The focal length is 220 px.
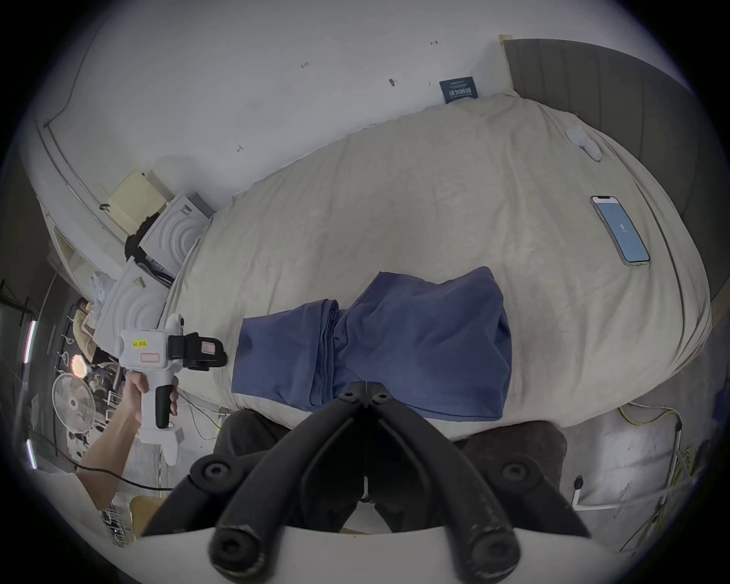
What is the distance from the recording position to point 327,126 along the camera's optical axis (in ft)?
3.062

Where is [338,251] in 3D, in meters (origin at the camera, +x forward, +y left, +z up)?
(0.398, 0.049, 0.077)

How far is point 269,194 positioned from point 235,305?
22.67 inches

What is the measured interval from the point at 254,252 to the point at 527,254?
0.627 m

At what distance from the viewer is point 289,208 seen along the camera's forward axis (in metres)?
0.609

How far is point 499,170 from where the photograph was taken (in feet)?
1.074

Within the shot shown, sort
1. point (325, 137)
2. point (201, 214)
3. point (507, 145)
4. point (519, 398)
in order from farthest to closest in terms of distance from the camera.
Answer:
point (201, 214), point (325, 137), point (507, 145), point (519, 398)

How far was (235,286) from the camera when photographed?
512 mm

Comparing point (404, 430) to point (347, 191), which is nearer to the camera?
point (404, 430)

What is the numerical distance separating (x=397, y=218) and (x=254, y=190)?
39.96 inches

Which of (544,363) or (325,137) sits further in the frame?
(325,137)

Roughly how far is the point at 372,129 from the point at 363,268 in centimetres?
78.6

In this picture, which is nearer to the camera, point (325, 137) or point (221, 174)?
point (325, 137)

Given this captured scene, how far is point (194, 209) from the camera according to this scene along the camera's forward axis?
4.100 ft

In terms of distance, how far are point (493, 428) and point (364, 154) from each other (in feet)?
2.442

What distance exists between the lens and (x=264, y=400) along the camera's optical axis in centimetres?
33.2

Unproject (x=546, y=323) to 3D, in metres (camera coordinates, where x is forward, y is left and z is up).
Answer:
(0.191, -0.210, -0.036)

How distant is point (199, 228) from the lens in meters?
1.282

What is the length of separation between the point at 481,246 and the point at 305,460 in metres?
0.315

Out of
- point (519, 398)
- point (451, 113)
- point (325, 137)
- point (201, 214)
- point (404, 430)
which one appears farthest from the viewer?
point (201, 214)

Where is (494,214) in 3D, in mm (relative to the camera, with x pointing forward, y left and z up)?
(291, -207, 124)

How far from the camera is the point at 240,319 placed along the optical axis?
1.418 feet

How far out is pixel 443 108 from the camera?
659 millimetres
